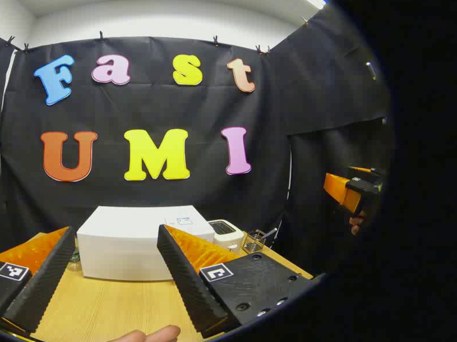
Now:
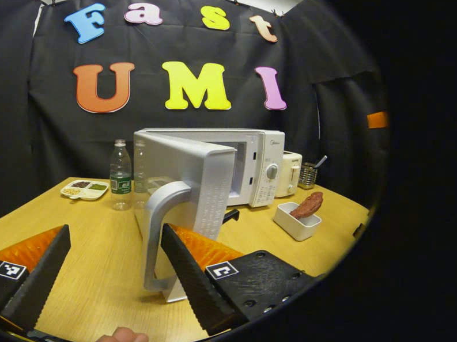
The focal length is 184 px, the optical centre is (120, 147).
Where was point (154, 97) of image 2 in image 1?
[114, 167]
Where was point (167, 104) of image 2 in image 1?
[126, 176]
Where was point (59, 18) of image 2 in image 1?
[30, 71]
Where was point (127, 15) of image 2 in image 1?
[95, 73]
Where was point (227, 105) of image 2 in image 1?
[186, 174]
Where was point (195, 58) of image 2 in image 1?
[158, 123]
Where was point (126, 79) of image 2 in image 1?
[89, 149]
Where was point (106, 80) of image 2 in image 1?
[71, 150]
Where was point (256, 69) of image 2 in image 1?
[223, 132]
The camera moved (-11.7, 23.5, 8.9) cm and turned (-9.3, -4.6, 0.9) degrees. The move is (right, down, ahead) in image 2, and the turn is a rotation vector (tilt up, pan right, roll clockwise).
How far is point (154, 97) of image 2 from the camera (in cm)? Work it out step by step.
Match in image 1: (114, 167)
Lens distortion: too large to triangulate
Estimated depth ≈ 84.8 cm
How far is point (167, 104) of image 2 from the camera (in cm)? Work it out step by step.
Match in image 1: (126, 176)
Lens distortion: too large to triangulate
Estimated depth ≈ 84.4 cm
